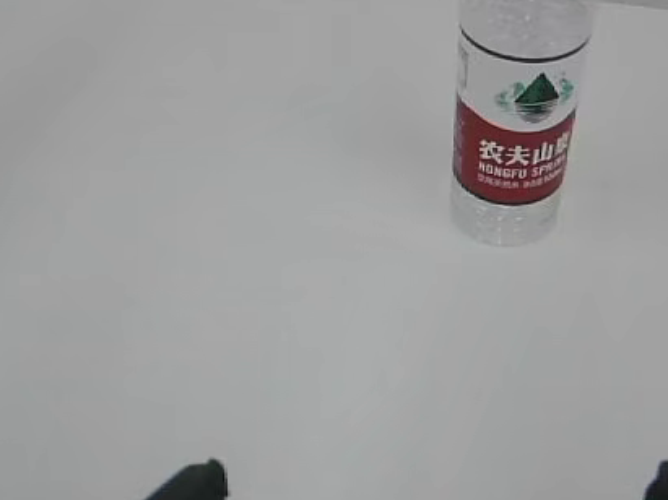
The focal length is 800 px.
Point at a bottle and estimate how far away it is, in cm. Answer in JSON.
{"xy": [527, 18], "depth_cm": 34.9}
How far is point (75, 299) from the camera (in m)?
0.42
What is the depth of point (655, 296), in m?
0.44
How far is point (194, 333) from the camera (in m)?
0.41
